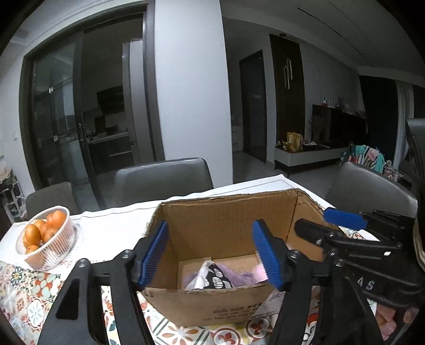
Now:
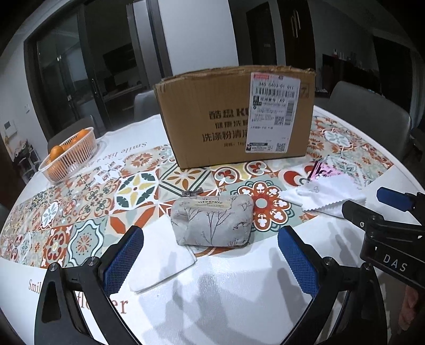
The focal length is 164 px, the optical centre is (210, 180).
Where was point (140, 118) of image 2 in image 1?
[122, 201]
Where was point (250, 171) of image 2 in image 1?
[252, 333]
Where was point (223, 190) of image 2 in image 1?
out of view
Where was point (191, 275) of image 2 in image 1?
out of view
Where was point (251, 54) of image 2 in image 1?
[241, 106]
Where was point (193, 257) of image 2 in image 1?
out of view
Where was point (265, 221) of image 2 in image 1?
out of view
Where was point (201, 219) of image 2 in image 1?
out of view
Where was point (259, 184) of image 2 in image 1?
out of view
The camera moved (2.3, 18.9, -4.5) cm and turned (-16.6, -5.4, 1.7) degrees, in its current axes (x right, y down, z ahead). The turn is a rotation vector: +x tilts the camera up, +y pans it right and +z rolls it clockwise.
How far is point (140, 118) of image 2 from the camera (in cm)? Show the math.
Same point in image 1: (122, 201)
Lens distortion: too large to triangulate
Depth by eye ≈ 61.5 cm
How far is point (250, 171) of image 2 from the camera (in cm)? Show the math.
Same point in image 1: (252, 333)
Lens distortion: too large to triangulate
Depth by eye ≈ 25.5 cm
